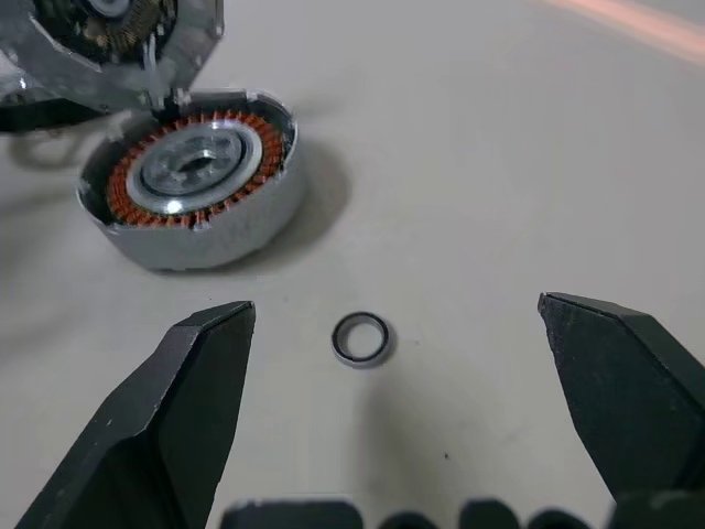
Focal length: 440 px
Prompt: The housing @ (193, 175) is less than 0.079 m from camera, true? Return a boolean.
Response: False

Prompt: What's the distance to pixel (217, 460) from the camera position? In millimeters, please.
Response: Somewhere near 79 mm.

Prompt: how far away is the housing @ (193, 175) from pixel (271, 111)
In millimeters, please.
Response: Straight line: 48 mm.

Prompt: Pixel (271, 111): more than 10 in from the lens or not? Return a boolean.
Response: False

